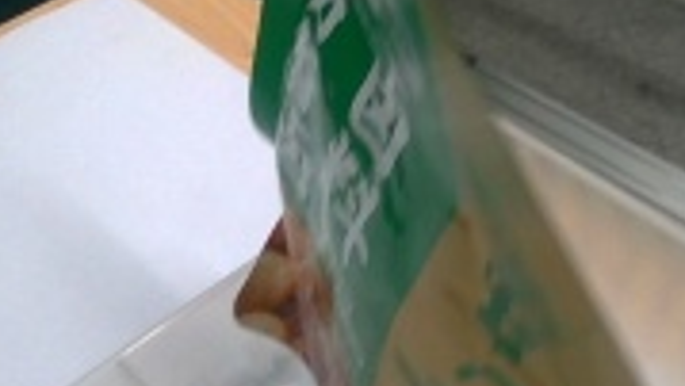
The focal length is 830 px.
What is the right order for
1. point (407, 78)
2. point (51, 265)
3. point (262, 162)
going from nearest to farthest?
point (407, 78) < point (51, 265) < point (262, 162)

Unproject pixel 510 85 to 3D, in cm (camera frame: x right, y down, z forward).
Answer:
(27.3, -17.6, 139.3)

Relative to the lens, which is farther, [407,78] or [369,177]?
[369,177]

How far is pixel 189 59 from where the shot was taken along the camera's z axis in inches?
17.92

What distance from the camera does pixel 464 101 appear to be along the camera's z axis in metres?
0.118

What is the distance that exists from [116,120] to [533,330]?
34.4 centimetres

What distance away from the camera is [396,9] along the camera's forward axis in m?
0.131

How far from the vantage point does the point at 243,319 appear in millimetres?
294

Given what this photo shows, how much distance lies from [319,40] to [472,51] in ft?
4.387

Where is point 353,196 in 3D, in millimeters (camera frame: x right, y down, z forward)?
(2, 1, 165)

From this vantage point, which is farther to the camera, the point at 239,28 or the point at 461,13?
the point at 461,13

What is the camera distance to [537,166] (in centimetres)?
27.2

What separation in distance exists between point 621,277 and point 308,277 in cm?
10.3

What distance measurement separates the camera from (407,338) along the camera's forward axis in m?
0.153

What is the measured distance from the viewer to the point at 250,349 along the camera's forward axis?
1.011ft

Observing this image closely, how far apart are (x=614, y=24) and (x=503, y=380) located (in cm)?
148.3

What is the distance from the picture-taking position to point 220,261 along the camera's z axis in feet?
1.184

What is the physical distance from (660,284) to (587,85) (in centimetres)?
120.3

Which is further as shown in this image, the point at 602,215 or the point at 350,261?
the point at 602,215

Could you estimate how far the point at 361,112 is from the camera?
0.507ft

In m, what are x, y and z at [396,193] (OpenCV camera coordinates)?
(0.009, 0.000, 0.146)

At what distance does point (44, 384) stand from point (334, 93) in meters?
0.217

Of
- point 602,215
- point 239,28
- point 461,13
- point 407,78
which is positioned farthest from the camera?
point 461,13
